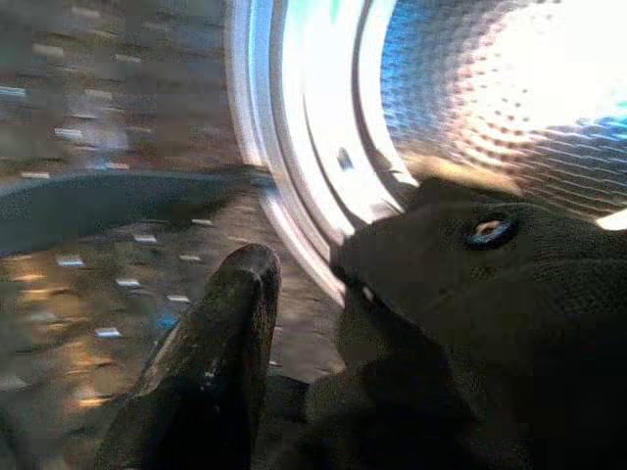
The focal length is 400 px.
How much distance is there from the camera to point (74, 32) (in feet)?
0.977

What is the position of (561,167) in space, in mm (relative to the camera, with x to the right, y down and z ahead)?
(238, -61, 381)

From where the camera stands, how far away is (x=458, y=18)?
1.249ft

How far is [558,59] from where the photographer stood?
0.353 m

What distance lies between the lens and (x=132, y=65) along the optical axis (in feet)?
1.115

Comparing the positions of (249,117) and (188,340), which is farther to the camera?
(249,117)

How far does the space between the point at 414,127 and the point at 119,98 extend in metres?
0.301

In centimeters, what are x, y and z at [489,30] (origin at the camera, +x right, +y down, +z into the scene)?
(16.6, -19.1, 37.5)

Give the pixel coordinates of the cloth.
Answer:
[479, 322]

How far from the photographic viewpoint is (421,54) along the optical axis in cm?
41.5

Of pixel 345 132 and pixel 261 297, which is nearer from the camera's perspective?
pixel 261 297

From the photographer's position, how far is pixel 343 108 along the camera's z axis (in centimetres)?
44.9

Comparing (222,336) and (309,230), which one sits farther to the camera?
(309,230)

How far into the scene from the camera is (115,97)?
1.107 feet

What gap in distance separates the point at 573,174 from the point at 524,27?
14.4 cm

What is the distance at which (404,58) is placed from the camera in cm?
42.2

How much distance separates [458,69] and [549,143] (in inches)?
4.64

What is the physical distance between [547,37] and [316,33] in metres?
0.221
